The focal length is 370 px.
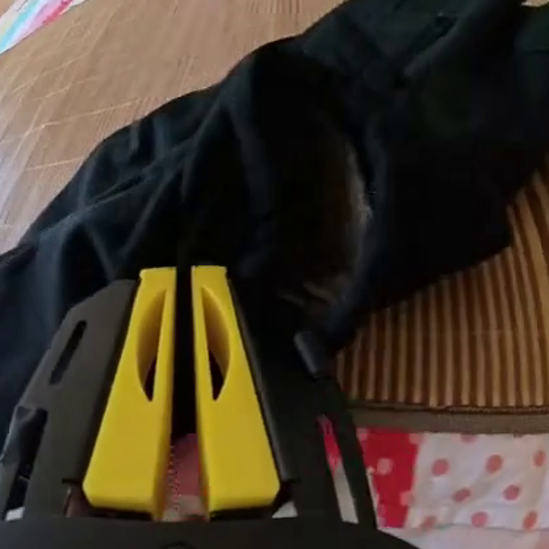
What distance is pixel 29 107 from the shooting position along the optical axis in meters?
0.484

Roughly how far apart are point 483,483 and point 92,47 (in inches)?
28.29

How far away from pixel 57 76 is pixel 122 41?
137 millimetres

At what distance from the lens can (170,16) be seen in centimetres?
46.4

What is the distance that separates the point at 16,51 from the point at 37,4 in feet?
1.452

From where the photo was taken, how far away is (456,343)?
19.6 centimetres

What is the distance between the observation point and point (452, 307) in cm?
20.5

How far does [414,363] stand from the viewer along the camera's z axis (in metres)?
0.197

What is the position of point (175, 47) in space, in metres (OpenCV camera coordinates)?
(-0.111, -0.291, 0.411)

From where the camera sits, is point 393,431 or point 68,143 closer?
point 393,431

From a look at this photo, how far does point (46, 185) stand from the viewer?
0.359m

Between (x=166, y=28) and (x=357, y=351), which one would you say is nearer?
(x=357, y=351)

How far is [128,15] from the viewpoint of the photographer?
1.715ft

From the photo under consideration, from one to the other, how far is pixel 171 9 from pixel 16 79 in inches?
15.27

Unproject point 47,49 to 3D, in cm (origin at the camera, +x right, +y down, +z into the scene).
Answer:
(-44.3, -48.5, 59.0)

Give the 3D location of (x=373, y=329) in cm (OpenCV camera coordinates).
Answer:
(5.7, 3.0, 21.0)

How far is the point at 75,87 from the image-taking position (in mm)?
451

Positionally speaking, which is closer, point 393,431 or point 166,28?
point 393,431

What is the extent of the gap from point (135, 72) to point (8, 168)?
225 millimetres

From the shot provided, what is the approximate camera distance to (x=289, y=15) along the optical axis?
1.228 ft

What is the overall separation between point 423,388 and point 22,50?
1.029 metres
